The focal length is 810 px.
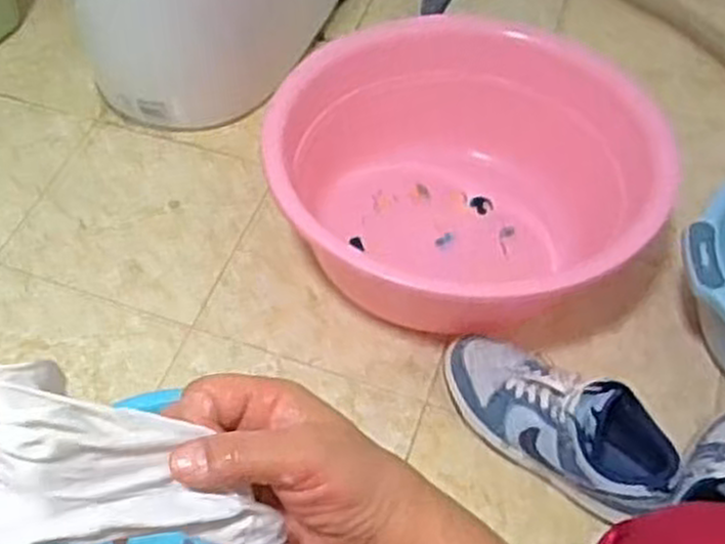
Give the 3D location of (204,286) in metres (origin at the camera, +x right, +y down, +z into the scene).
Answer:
(-0.218, 0.021, 1.074)

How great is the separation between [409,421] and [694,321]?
379mm

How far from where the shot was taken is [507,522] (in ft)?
2.991

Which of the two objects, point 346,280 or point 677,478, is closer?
point 677,478

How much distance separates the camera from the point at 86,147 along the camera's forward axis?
1.210 meters

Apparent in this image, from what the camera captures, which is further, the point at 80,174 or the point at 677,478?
the point at 80,174

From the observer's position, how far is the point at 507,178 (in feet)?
3.887

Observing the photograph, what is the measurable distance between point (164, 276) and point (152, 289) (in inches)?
1.08

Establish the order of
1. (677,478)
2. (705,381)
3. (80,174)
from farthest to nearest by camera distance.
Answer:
(80,174) → (705,381) → (677,478)

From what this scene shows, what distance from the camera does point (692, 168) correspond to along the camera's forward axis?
1.369 meters

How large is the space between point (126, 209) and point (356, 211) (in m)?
0.331

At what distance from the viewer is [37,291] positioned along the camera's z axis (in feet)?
3.445

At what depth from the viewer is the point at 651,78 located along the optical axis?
1422mm

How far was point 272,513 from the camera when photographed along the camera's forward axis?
0.333 metres

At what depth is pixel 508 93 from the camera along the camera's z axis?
1.147 m

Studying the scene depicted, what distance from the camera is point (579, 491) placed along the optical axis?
2.937 feet

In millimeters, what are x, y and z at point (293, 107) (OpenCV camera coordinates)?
(-96, -206, 1056)

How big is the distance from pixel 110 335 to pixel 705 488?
2.256ft

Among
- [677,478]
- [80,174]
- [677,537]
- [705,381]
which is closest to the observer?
[677,537]

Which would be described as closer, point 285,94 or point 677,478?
point 677,478

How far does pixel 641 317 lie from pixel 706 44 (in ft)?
1.758

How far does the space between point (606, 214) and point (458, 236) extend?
0.607 feet

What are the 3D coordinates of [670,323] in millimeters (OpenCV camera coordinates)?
(367, 70, 1080)
